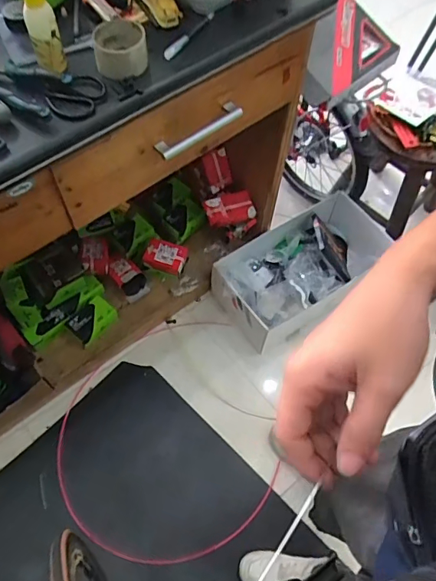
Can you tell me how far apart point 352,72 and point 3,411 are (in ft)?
4.063

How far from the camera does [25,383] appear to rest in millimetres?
1219

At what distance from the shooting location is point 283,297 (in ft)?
4.634

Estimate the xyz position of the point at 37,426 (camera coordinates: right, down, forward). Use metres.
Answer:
(-0.521, 0.393, 1.325)

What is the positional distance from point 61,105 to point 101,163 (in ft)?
0.358

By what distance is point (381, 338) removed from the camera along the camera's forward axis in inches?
10.91

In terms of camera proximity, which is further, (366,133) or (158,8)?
(366,133)

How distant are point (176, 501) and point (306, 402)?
119.9 cm

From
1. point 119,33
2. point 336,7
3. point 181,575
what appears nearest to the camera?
point 119,33

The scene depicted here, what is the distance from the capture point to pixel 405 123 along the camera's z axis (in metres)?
1.429

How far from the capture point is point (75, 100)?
0.721 meters

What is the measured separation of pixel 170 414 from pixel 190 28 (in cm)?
96.3

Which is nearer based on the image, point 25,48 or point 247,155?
point 25,48

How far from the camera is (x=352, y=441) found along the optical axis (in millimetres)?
279

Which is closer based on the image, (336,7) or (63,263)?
(336,7)

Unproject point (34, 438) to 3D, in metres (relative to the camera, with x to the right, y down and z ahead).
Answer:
(-0.530, 0.425, 1.322)

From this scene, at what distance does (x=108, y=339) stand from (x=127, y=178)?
0.625 metres

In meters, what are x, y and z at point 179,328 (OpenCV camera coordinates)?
(-0.122, 0.122, 1.491)

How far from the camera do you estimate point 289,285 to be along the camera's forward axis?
1426 millimetres

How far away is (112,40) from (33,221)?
1.020 ft

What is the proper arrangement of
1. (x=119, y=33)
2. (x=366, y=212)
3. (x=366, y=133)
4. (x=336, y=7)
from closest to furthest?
1. (x=119, y=33)
2. (x=336, y=7)
3. (x=366, y=133)
4. (x=366, y=212)

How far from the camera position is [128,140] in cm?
79.8

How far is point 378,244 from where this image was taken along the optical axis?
152.7 cm
